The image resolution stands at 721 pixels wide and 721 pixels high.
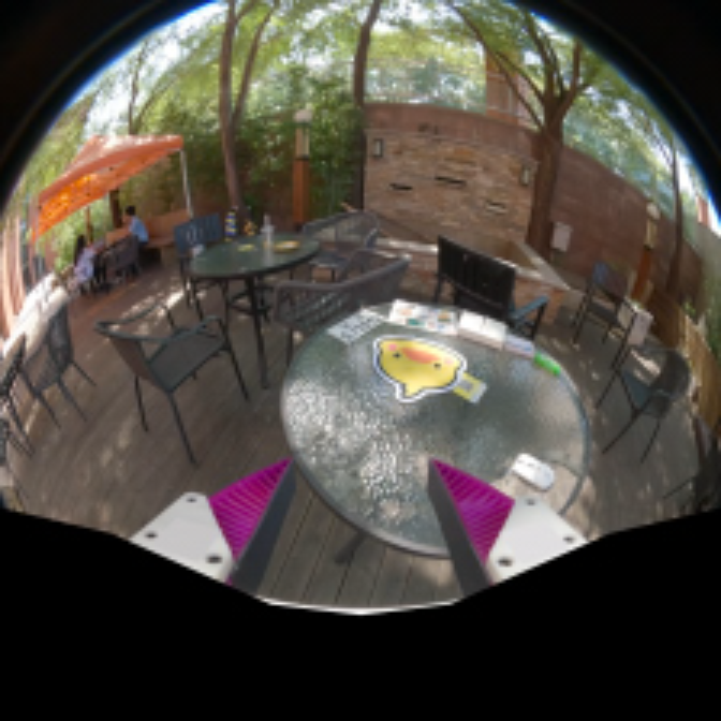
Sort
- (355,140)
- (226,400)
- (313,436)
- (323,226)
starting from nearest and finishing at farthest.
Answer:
(313,436) → (226,400) → (323,226) → (355,140)

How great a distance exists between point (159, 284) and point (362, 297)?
129.55 inches

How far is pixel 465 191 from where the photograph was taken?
340.7cm

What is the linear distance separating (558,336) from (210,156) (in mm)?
5499

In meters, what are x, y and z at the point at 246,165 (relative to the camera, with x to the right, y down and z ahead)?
(-1.792, -3.027, 3.334)

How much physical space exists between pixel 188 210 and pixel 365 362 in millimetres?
4454

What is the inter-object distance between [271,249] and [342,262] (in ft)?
2.653

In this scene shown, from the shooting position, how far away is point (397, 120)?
9.986 feet

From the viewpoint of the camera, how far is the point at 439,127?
2925mm

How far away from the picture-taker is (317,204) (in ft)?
11.437

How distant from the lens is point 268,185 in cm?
359.4

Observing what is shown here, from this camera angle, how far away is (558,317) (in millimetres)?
2612

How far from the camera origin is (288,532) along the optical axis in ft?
3.152

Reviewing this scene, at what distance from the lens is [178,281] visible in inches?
116.56

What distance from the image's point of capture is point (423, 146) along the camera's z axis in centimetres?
313.5

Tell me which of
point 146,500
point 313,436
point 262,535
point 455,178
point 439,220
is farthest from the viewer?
point 439,220

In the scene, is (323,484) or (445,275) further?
(445,275)

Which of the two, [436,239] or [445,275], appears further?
[436,239]

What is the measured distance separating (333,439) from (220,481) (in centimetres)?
96.6

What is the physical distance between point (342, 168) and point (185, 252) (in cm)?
245.0

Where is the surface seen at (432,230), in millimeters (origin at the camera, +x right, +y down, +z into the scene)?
(1059, -1904, 3747)

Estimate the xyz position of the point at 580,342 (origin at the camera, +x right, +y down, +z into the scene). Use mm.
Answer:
(2282, -174, 2244)
